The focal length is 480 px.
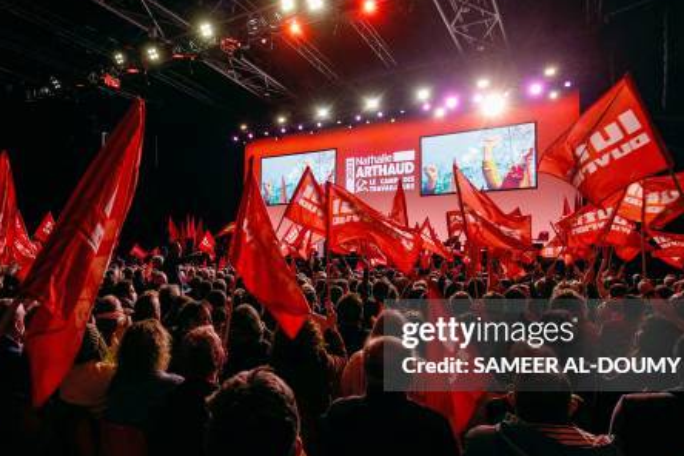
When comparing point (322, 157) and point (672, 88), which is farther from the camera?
point (322, 157)

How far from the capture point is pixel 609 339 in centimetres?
431

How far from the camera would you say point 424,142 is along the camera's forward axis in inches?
703

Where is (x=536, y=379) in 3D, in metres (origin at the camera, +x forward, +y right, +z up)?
(1.99, 0.77, -0.61)

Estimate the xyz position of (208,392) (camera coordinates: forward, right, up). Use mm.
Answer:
(2280, -656, -805)

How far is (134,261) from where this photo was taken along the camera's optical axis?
57.3ft

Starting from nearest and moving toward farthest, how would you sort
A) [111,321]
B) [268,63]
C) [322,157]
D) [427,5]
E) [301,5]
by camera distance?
[111,321], [301,5], [427,5], [268,63], [322,157]

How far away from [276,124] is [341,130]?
275 centimetres

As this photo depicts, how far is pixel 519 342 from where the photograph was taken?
2426 mm

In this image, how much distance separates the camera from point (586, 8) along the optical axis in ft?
43.2

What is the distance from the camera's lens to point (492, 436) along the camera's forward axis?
200 centimetres

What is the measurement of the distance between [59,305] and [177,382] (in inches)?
34.6

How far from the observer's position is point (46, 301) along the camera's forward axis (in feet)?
6.33

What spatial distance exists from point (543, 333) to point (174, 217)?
19117mm

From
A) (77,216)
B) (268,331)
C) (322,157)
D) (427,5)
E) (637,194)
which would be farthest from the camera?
(322,157)

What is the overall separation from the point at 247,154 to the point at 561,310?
19.0m

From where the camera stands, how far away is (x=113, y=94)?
50.9ft

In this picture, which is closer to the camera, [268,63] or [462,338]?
[462,338]

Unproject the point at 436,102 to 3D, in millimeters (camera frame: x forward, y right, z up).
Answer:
(17455, 3269, 4407)

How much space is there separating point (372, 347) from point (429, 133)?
16365 mm

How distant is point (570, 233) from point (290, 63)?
1130 cm

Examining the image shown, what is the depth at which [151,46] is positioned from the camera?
12.2m

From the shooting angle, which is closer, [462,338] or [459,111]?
[462,338]
